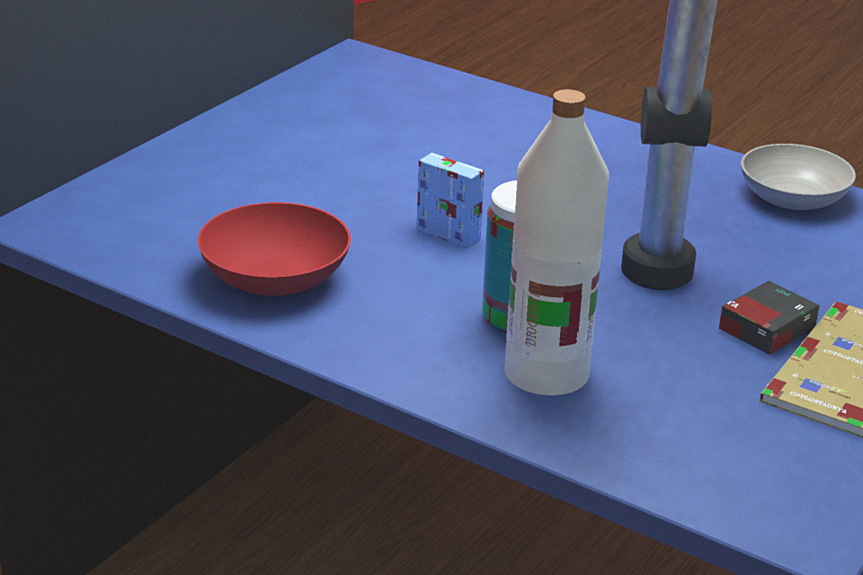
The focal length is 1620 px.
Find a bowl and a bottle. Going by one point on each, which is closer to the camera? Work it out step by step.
Bowl: pixel (274, 247), depth ≈ 186.8 cm
Bottle: pixel (556, 254), depth ≈ 156.1 cm
Compare the depths: 156.1 < 186.8
Answer: bottle
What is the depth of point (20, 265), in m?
1.874
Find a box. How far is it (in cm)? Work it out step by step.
Position in the image: (769, 317)
Edges: (733, 299), (803, 334)
Size in the image = √((803 − 733)² + (334 − 299)²) = 78 px
Actual size ≈ 8.2 cm
Depth = focal length × actual size / size in the image = 1620 × 8.2 / 78 = 170.3 cm
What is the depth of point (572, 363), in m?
1.632
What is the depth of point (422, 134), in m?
2.159
